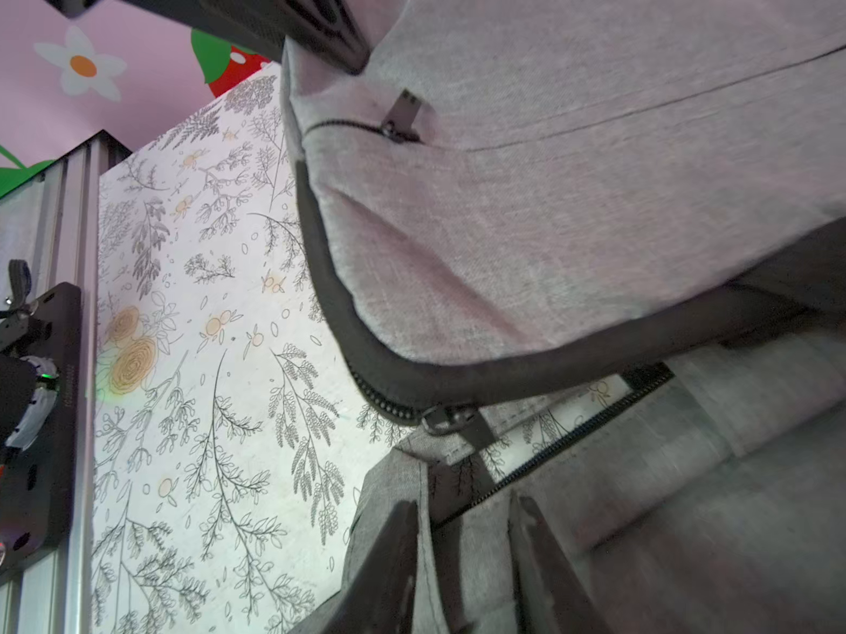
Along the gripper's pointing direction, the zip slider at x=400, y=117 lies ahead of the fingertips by 74 millimetres.
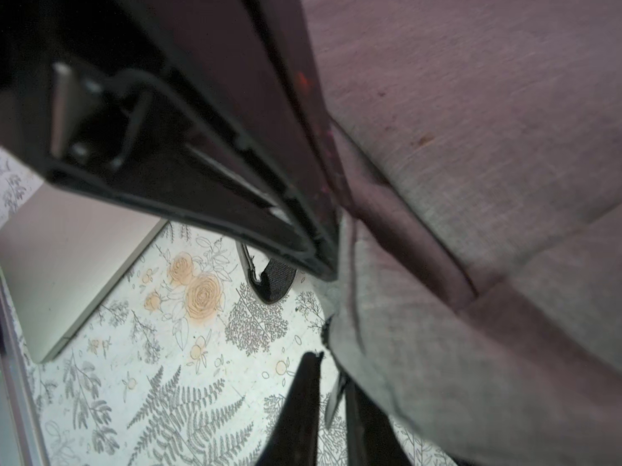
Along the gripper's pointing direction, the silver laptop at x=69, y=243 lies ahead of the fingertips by 210 millimetres.
